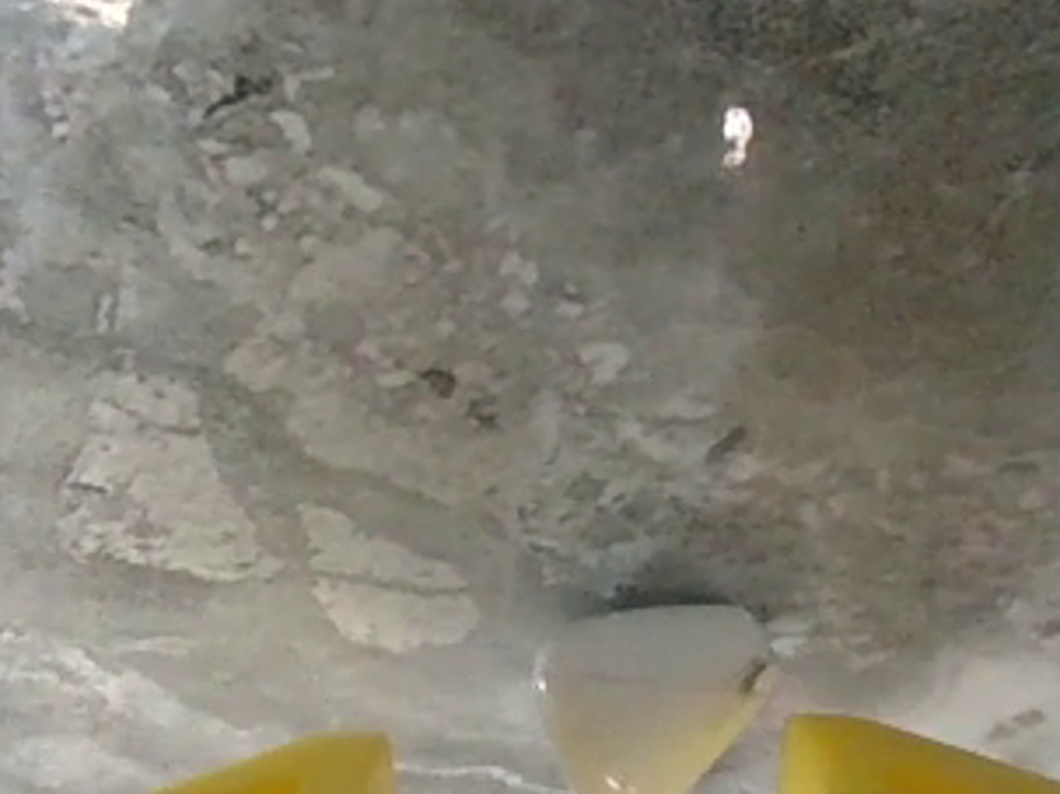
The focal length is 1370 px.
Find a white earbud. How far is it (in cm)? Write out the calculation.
Location: (652, 690)
Endpoints: (558, 757), (761, 706)
Apparent size = √((761 - 558)² + (757 - 706)²) = 209 px
Actual size ≈ 1.5 cm
Distance from the camera = focal length · actual size / apparent size = 1370 · 1.5 / 209 = 9.8 cm
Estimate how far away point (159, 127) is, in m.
0.072
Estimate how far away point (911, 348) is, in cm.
8.1
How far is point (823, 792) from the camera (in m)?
0.078
